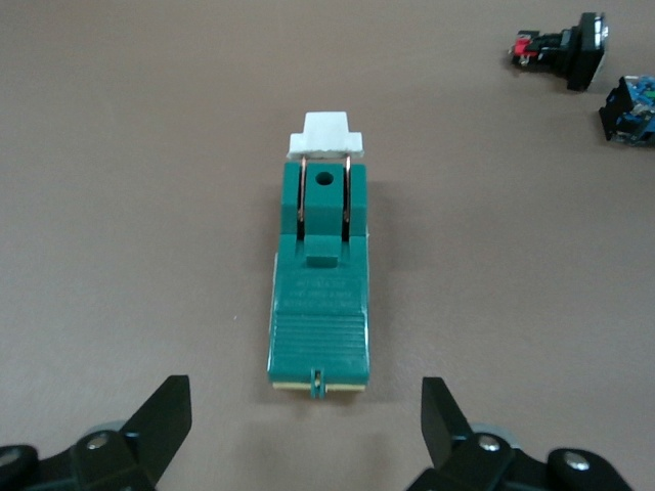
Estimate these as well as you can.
Tell me the actual length of the load switch near (319, 297).
About 14.4 cm.
Before the grasp: does the load switch near (319, 297) fit within a 3 cm grip aperture? Reply YES or NO.
NO
What's the camera's distance to the load switch near (319, 297)?
18.0 cm.
